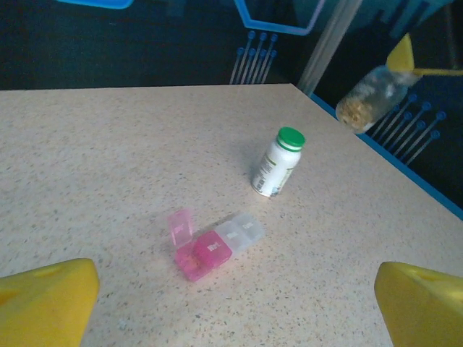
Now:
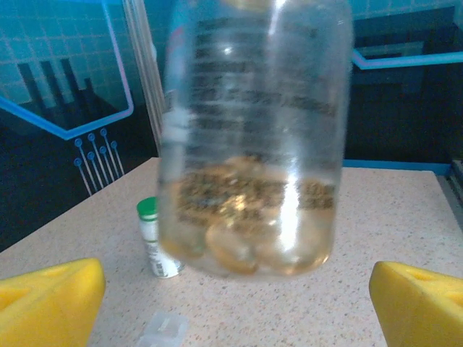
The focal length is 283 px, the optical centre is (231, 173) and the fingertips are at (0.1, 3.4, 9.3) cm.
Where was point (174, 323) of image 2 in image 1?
[253, 229]
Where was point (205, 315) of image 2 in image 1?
[273, 240]
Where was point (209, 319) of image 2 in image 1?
[275, 245]
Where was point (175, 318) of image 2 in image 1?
[256, 227]
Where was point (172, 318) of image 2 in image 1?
[254, 225]
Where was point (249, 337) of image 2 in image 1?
[296, 278]
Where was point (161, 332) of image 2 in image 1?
[244, 229]
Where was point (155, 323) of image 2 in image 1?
[242, 219]
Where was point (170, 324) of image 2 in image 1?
[251, 228]
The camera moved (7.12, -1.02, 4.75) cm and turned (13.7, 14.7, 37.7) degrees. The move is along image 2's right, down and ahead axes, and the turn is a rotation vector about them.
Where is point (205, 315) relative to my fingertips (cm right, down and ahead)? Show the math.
Match in image 1: (273, 240)
Lens distortion: small
With the camera's turn undone = (273, 240) rotated by (-13.7, -14.7, -37.7) degrees = (262, 290)
Parallax in x = 262 − 205 = 57 px
Pixels from centre = 262 − 231 = 31 px
Depth = (focal length × move right − pixels from centre × move ahead) / parallax = (283 × 7.12 − 31 × 4.75) / 57 = (2014.96 − 147.25) / 57 = 1867.71 / 57 = 32.8 cm
Right of the camera ≈ -3.1 cm
Down from the camera ≈ 16.7 cm
From the fingertips = (right, down, depth) − fingertips = (-3.1, 16.7, 32.8) − (0.1, 3.4, 9.3) = (-3.2, 13.3, 23.5) cm
Between the fingers? no
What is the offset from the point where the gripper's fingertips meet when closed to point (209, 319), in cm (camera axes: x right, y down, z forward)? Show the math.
Match in image 1: (275, 245)
Lens distortion: small
With the camera's turn undone = (275, 245) rotated by (-13.7, -14.7, -37.7) degrees = (267, 293)
Parallax in x = 267 − 209 = 58 px
Pixels from centre = 267 − 231 = 36 px
Depth = (focal length × move right − pixels from centre × move ahead) / parallax = (283 × 7.12 − 36 × 4.75) / 58 = (2014.96 − 171) / 58 = 1843.96 / 58 = 31.8 cm
Right of the camera ≈ -2.5 cm
Down from the camera ≈ 16.6 cm
From the fingertips = (right, down, depth) − fingertips = (-2.5, 16.6, 31.8) − (0.1, 3.4, 9.3) = (-2.6, 13.2, 22.5) cm
Between the fingers? no
